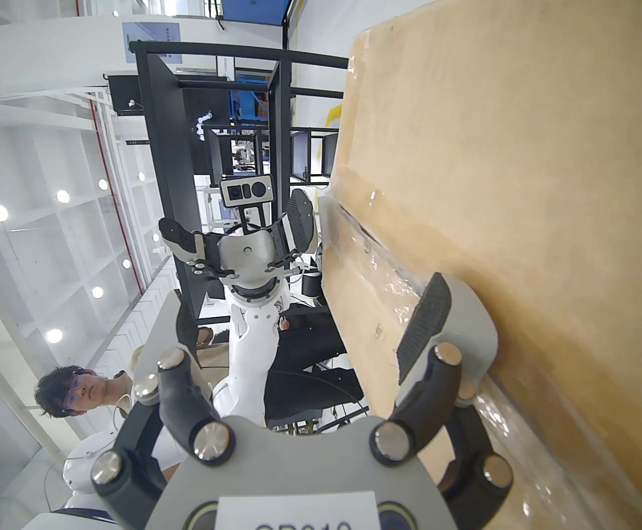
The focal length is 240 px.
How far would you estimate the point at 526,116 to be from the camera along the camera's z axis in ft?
0.237

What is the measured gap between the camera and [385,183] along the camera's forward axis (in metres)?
0.152

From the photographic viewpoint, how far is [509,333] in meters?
0.085

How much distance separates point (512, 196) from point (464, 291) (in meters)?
0.036

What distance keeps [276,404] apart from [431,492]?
0.958 metres

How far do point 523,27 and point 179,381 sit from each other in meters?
0.150

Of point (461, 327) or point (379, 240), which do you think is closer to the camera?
point (461, 327)

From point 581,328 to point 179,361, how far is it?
0.118 meters

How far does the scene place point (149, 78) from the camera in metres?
0.521

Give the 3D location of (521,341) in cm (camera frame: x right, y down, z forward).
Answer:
(7.1, 2.9, 8.1)

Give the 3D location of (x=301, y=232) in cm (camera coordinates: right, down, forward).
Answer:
(-1.4, -2.3, 22.2)

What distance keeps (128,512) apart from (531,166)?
142 millimetres

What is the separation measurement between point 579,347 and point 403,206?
95 mm

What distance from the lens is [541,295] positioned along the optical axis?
74 millimetres

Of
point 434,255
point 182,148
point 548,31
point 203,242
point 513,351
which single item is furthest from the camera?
point 182,148

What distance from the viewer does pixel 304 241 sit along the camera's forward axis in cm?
22.2

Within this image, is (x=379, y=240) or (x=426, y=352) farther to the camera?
(x=379, y=240)

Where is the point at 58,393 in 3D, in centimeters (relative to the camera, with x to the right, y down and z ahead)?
(-98.8, 51.9, 84.6)

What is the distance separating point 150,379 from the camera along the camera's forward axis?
7.2cm

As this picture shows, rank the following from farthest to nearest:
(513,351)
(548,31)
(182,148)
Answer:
(182,148)
(513,351)
(548,31)

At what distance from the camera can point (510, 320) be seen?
8.5cm

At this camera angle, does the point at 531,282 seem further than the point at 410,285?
No

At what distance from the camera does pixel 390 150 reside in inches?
5.69
